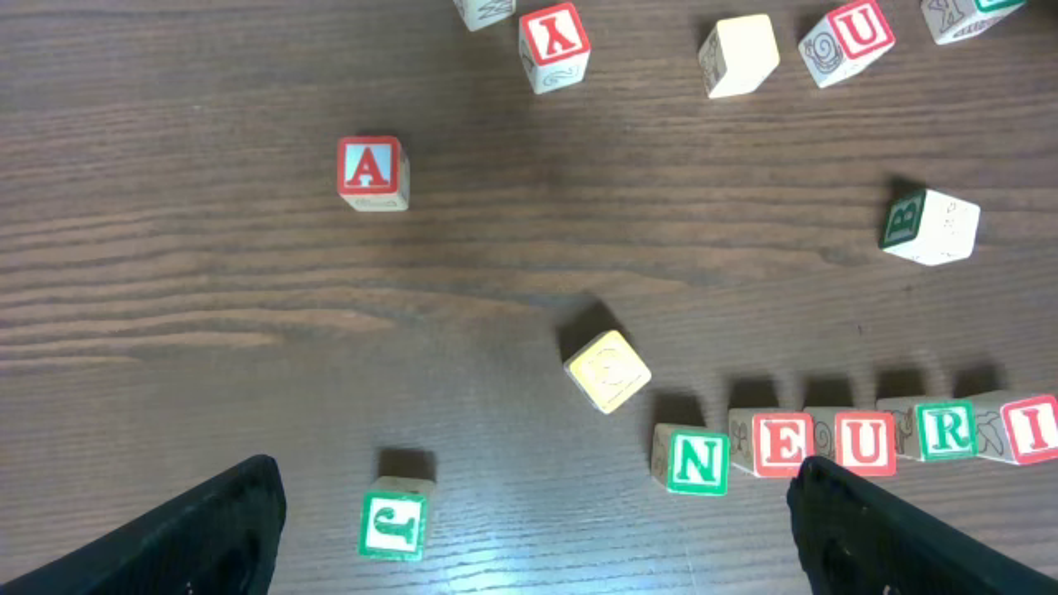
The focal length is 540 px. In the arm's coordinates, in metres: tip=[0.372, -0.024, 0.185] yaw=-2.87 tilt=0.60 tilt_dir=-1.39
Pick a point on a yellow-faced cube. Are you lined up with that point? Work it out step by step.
Yellow-faced cube: pixel (607, 371)
Spot straight below the gripper: (508, 414)
Gap right in the picture ~ 0.047 m
Gap up in the picture ~ 0.022 m
Picture right, in the arm's axes = (cos(yaw), sin(yaw)) = (cos(-2.87), sin(-2.87)) = (-0.963, -0.268)
Picture up, in the arm's axes = (-sin(yaw), cos(yaw)) = (0.268, -0.963)
Move = gap right * picture right + gap up * picture up = 0.047 * (-0.963, -0.268) + 0.022 * (0.268, -0.963) = (-0.039, -0.034) m
Target = tip + move = (0.372, -0.024) + (-0.039, -0.034) = (0.333, -0.058) m
Length of the move = sqrt((-0.039)**2 + (-0.034)**2) = 0.052 m
Lined up (within 0.02 m)? 0.052 >= 0.02, so no
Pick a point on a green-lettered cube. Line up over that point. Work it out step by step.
Green-lettered cube: pixel (394, 523)
Spot straight below the gripper: (508, 414)
Gap right in the picture ~ -0.053 m
Gap up in the picture ~ -0.048 m
Picture right, in the arm's axes = (cos(yaw), sin(yaw)) = (cos(-2.87), sin(-2.87)) = (-0.963, -0.268)
Picture up, in the arm's axes = (-sin(yaw), cos(yaw)) = (0.268, -0.963)
Move = gap right * picture right + gap up * picture up = -0.053 * (-0.963, -0.268) + (-0.048) * (0.268, -0.963) = (0.038, 0.060) m
Target = tip + move = (0.372, -0.024) + (0.038, 0.060) = (0.410, 0.036) m
Length of the move = sqrt(0.038**2 + 0.060**2) = 0.071 m
Lined up already (within 0.02 m)? 0.071 >= 0.02, so no
